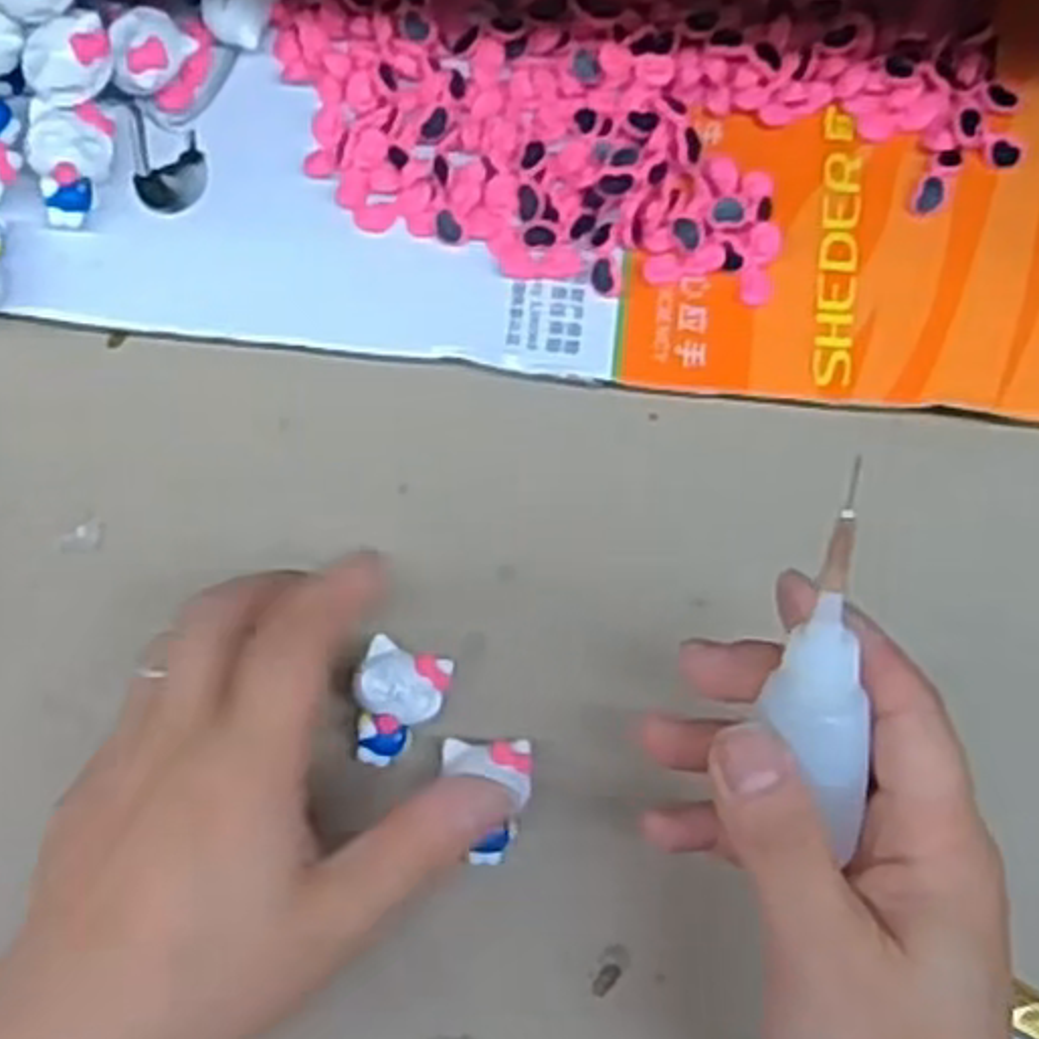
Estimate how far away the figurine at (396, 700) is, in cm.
38.7
